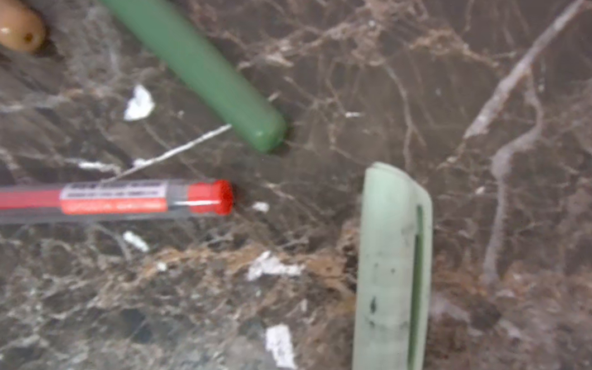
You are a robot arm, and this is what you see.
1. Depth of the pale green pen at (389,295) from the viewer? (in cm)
8.2
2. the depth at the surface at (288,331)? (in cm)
9.8
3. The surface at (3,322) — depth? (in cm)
11.7
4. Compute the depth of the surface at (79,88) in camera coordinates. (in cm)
11.4
